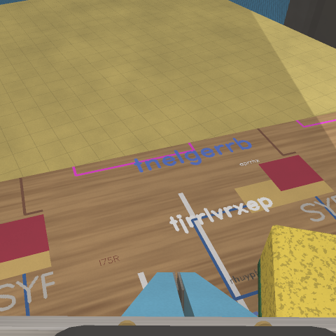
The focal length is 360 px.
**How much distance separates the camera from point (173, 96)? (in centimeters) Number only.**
34.5

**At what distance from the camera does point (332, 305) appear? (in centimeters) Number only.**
15.7

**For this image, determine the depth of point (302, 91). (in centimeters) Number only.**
36.1

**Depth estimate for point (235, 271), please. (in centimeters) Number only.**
20.7

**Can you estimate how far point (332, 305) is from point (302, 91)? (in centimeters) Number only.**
24.9

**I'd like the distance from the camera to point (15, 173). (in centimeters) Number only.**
25.7

